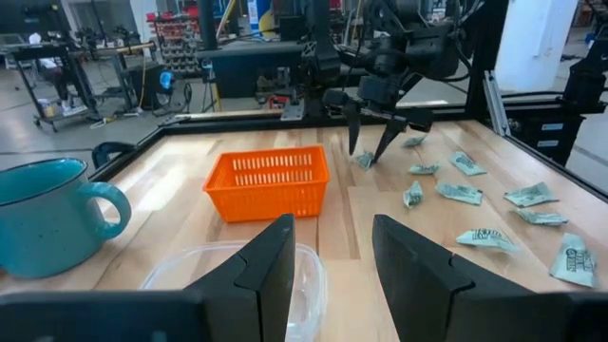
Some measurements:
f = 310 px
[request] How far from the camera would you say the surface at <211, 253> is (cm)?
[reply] Close to 34.6 cm.
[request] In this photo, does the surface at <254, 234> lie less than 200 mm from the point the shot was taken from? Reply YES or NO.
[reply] NO
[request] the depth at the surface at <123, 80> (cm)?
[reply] Roughly 338.8 cm from the viewpoint.
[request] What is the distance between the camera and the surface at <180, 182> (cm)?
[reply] 50.3 cm.
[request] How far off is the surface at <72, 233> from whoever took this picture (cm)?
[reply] Estimated at 32.3 cm.
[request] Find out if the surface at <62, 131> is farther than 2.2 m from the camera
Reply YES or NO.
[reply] YES
